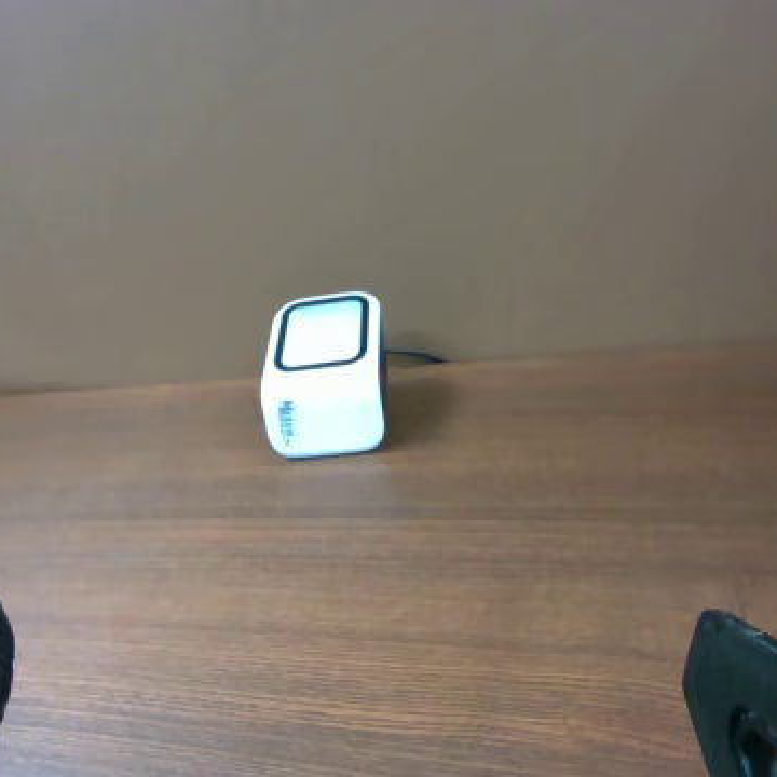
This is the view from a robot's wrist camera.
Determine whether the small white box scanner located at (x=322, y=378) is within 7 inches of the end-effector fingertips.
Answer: No
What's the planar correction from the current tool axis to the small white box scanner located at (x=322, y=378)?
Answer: 0.9 inches left and 5.3 inches down
